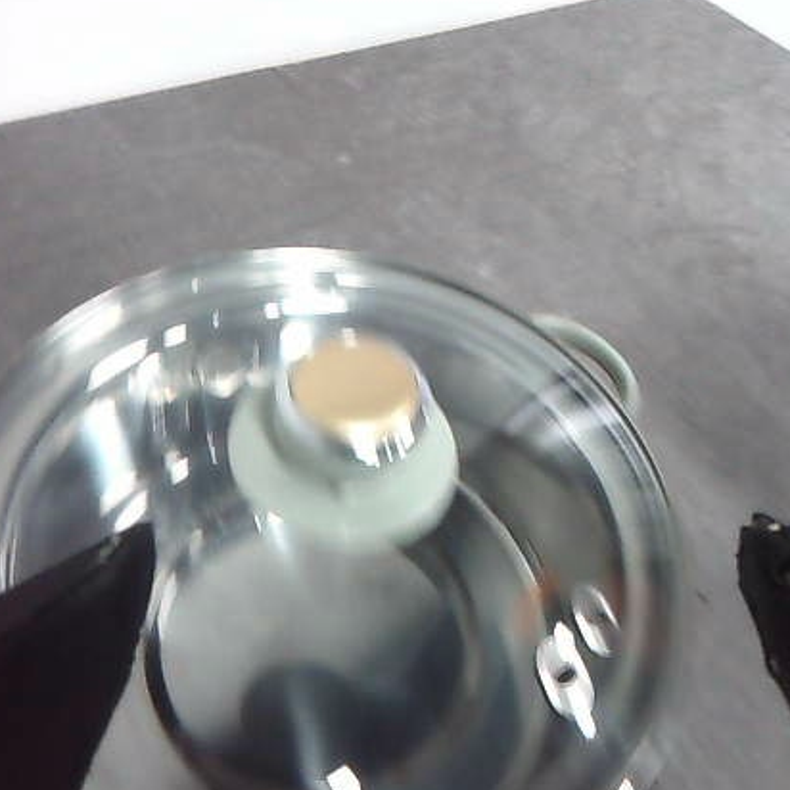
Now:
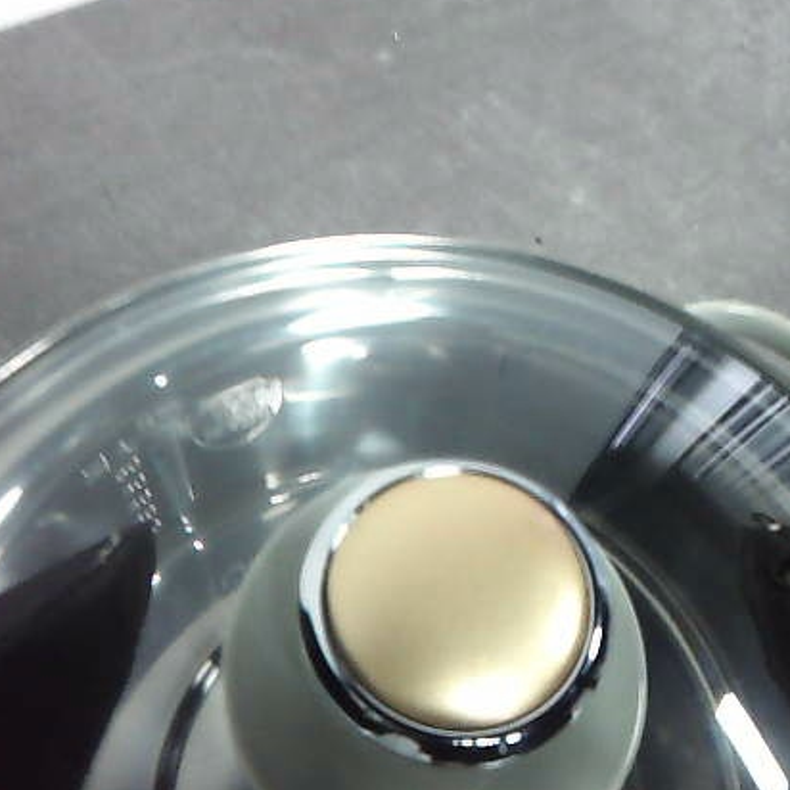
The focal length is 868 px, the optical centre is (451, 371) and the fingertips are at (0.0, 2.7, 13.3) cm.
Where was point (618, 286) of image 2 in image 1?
[484, 299]
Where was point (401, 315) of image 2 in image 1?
[341, 308]
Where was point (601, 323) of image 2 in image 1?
[472, 322]
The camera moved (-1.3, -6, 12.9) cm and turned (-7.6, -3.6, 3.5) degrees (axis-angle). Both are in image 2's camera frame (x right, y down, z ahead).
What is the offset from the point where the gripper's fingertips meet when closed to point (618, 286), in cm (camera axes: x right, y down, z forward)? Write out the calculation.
In image 1: (484, 299)
Lens distortion: small
Without the rotation = (484, 299) rotated by (7.6, 3.6, -3.5) degrees = (532, 177)
Shift in y = 177 - 286 = -109 px
Pixels from centre = 177 - 371 = -194 px
Depth = (focal length · move down - pixels from centre · move ahead) / shift = (868 · (-6) - (-194) · 12.9) / (-109) = (-5208 - (-2502.6)) / (-109) = -2705.4 / (-109) = 24.8 cm
Right of the camera = (x - centre x) · depth / focal length = (618 - 451) · 24.8 / 868 = 4.8 cm
Down from the camera = (y - centre y) · depth / focal length = (286 - 371) · 24.8 / 868 = -2.4 cm
From the fingertips = (right, down, depth) - fingertips = (4.8, -2.4, 24.8) - (0.0, 2.7, 13.3) = (4.8, -5.1, 11.5) cm
Would closing now pinch that exact spot? no
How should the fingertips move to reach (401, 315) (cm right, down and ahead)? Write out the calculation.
In image 1: (341, 308)
Lens distortion: small
Without the rotation = (341, 308) rotated by (7.6, 3.6, -3.5) degrees = (387, 197)
Shift in y = 197 - 315 = -118 px
Pixels from centre = 197 - 371 = -174 px
Depth = (focal length · move down - pixels from centre · move ahead) / shift = (868 · (-6) - (-174) · 12.9) / (-118) = (-5208 - (-2244.6)) / (-118) = -2963.4 / (-118) = 25.1 cm
Right of the camera = (x - centre x) · depth / focal length = (401 - 451) · 25.1 / 868 = -1.4 cm
Down from the camera = (y - centre y) · depth / focal length = (315 - 371) · 25.1 / 868 = -1.6 cm
From the fingertips = (right, down, depth) - fingertips = (-1.4, -1.6, 25.1) - (0.0, 2.7, 13.3) = (-1.4, -4.3, 11.8) cm
Would closing now pinch that exact spot? no
